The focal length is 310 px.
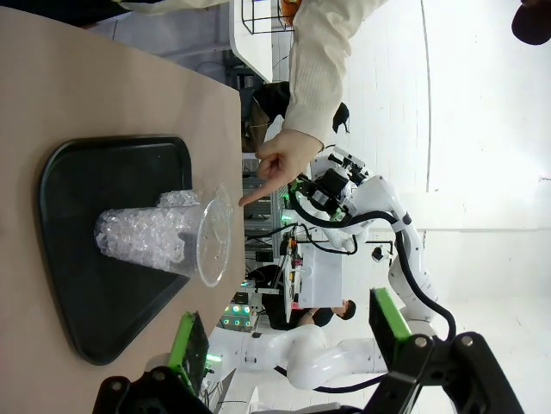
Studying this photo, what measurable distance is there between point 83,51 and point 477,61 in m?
4.67

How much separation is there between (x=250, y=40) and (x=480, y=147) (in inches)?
157.06

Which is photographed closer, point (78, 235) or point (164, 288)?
point (78, 235)

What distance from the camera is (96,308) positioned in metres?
0.33

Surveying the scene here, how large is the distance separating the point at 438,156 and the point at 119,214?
4.25 m

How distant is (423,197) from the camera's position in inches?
156.40

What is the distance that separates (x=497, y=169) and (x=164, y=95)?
4.60 m

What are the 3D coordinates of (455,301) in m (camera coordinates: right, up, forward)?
(2.741, -1.227, 4.331)

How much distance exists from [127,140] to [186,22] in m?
2.28

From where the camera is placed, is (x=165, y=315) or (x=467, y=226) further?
(x=467, y=226)

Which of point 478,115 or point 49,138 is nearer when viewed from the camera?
point 49,138

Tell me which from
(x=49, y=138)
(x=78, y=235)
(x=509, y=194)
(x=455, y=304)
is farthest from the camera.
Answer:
(x=455, y=304)

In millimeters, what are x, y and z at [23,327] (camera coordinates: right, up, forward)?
(-247, -98, 210)

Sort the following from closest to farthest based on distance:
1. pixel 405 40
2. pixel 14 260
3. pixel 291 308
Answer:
pixel 14 260 → pixel 291 308 → pixel 405 40

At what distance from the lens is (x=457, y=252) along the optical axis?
4099mm

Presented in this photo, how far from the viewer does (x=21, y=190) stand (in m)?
0.21

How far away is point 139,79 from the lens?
1.245 ft

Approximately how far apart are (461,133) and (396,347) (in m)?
4.45

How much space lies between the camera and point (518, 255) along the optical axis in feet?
12.84

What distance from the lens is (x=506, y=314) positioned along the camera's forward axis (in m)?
3.73

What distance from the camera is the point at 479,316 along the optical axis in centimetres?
384.0

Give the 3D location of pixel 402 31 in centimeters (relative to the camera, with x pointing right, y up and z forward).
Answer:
(157.6, 253.6, 334.1)

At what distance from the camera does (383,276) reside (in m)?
3.98
